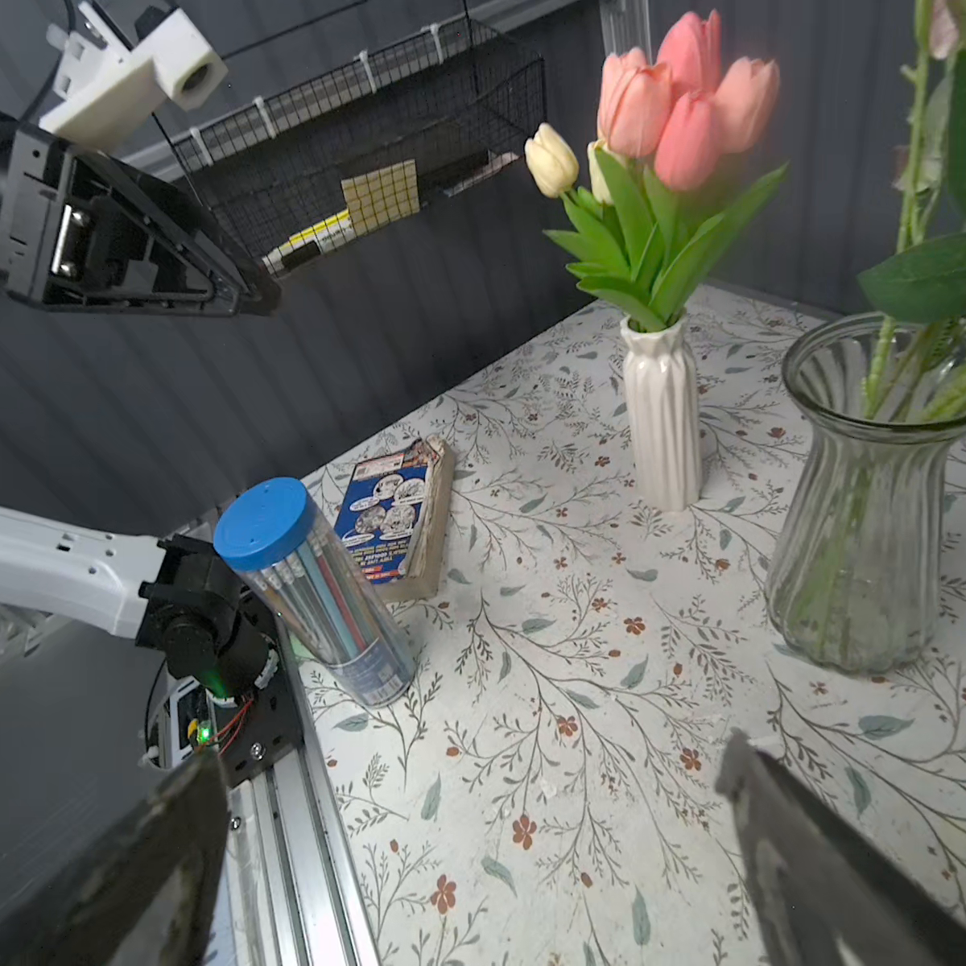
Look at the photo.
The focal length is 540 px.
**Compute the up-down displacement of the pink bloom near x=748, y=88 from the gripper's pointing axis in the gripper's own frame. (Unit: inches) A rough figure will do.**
up: 5

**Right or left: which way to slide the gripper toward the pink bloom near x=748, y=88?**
right

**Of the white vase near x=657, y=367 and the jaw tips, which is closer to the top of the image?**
the white vase near x=657, y=367

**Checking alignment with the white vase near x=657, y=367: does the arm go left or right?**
right

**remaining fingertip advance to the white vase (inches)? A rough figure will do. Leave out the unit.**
14

